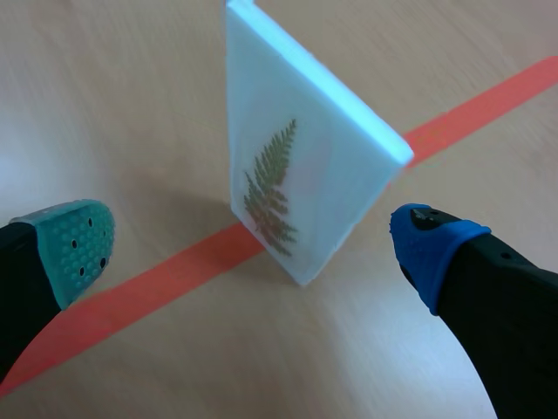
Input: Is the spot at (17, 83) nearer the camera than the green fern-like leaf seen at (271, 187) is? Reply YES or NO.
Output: NO
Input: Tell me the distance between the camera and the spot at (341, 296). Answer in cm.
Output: 16.9
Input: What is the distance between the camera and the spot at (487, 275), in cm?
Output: 7.4
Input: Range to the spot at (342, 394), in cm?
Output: 15.1
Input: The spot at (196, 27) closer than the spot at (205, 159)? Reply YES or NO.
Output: NO
